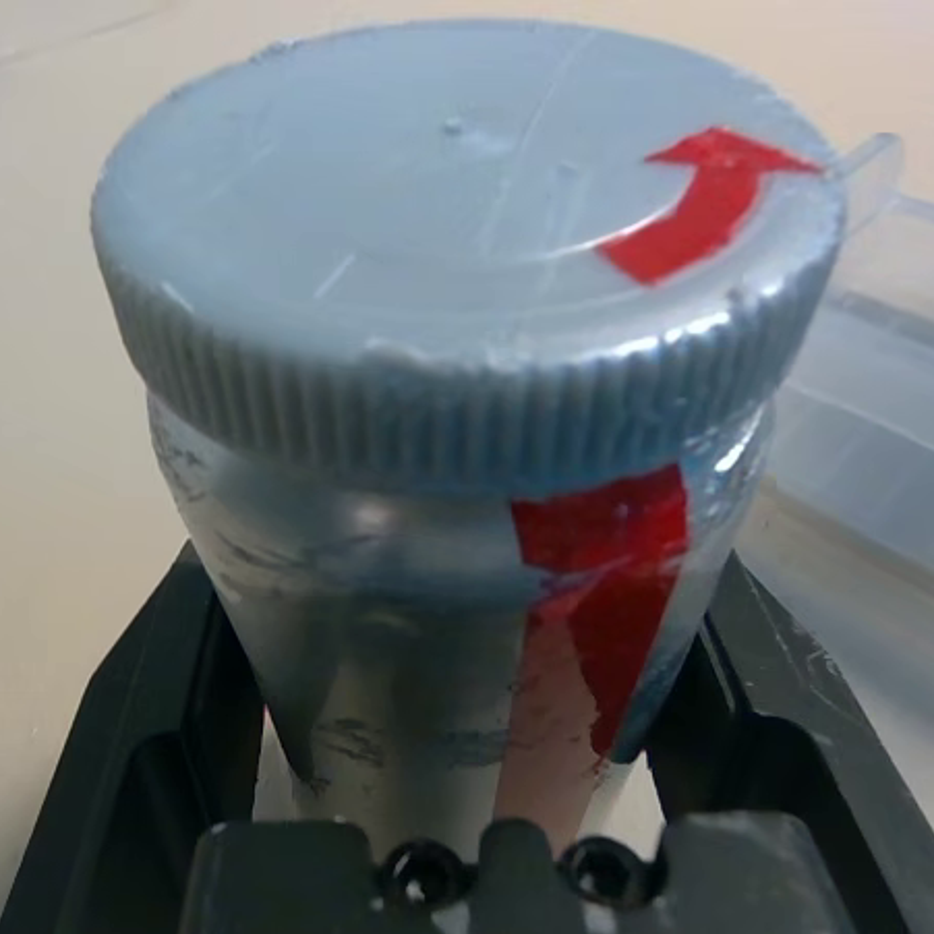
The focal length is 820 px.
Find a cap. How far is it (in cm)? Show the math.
Position in the image: (510, 257)
Edge pixels: (98, 256), (833, 256)
Apparent size = 833 − 98 = 735 px
Actual size ≈ 5.0 cm
Distance = focal length × actual size / apparent size = 820 × 5.0 / 735 = 5.6 cm
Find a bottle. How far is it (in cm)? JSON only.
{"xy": [464, 288], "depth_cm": 5.2}
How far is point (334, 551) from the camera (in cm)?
6.3
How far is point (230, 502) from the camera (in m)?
0.064
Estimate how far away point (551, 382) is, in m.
0.049
